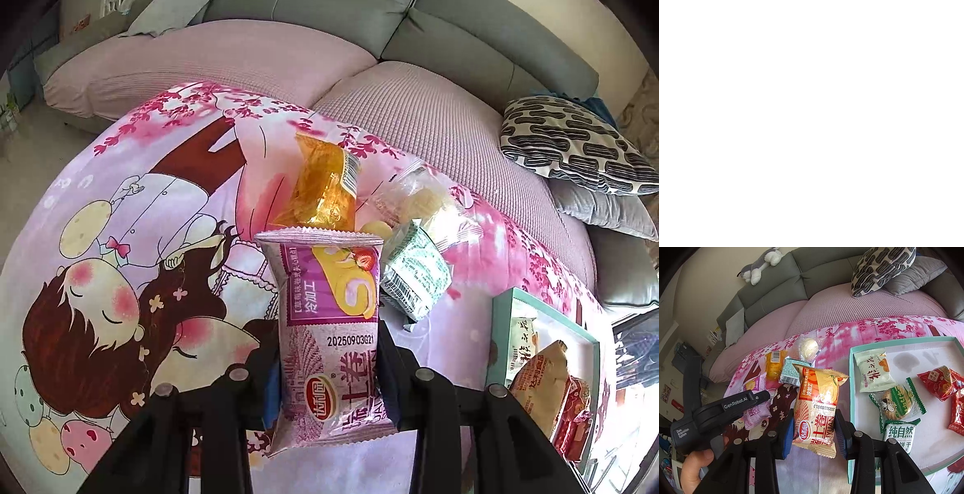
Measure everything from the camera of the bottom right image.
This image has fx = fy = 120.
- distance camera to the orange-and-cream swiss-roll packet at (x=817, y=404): 104 mm
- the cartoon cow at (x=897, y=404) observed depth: 131 mm
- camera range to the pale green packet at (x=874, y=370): 176 mm
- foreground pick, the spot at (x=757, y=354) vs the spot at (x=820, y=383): The spot at (x=820, y=383)
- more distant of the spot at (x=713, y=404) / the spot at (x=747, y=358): The spot at (x=747, y=358)
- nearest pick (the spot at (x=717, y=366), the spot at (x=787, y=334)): The spot at (x=787, y=334)
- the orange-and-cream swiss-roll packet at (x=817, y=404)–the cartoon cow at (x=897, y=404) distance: 118 mm
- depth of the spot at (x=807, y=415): 101 mm
